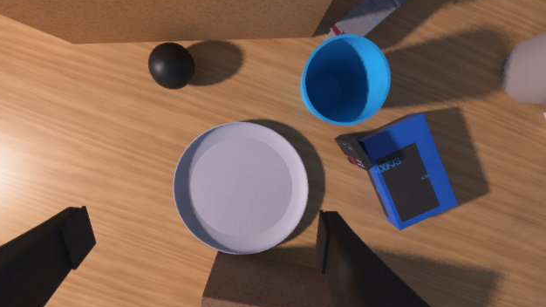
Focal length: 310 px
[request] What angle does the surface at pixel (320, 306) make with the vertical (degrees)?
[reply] 0
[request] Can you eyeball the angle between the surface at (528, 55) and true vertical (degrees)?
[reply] 3
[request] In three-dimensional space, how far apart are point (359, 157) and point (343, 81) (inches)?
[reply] 3
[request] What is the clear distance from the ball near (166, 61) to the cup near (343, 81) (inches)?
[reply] 4
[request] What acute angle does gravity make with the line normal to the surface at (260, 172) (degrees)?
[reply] 0
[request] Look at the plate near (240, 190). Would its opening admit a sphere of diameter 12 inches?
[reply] No
